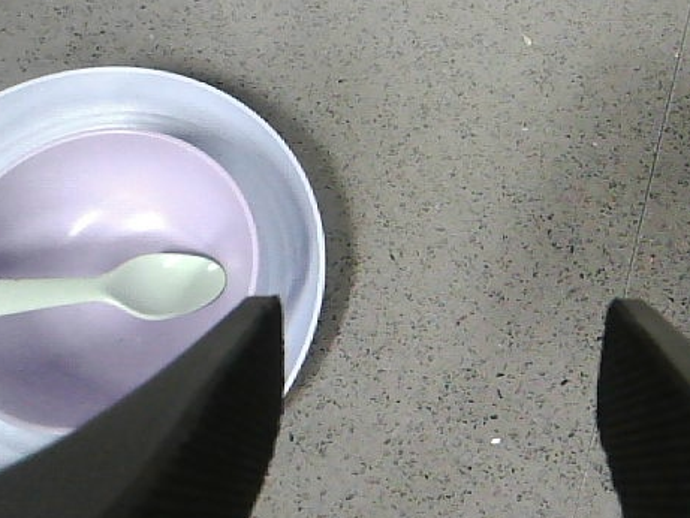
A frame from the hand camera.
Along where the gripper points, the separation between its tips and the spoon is 21 centimeters.
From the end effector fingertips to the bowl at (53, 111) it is 35 centimeters.
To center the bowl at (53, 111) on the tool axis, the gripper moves 21 centimeters to the left and 4 centimeters down.
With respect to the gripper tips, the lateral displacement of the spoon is 14 centimeters to the left.
